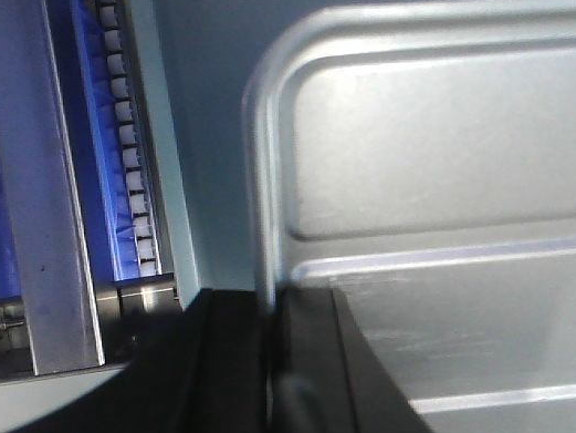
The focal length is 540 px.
Is the separation between point [331, 213] and the camera under 20 centimeters? Return a boolean. Answer: true
Distance of point [515, 369] from the lens? A rough figure will do. Answer: Roughly 15 centimeters from the viewpoint.
Distance of point [398, 59] from the lens? A rough figure will do. Answer: Its depth is about 11 centimeters.
Q: distance between point [203, 313] and point [523, 297]? A rough figure will do. Answer: I'd say 8 centimeters.
What depth does the camera see point [523, 297] at? A rough figure will do. Answer: 13 centimeters from the camera.
What's the camera's distance to point [347, 103]? A rough figure will do. Answer: It's 11 centimeters away.
Which is nearer to us in this shot, point [452, 274] or point [203, 313]? Answer: Point [203, 313] is closest.
